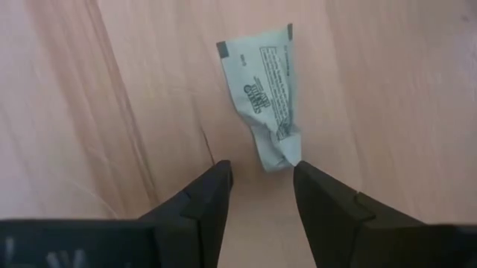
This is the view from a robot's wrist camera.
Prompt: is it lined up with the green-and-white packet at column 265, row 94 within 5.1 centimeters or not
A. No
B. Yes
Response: B

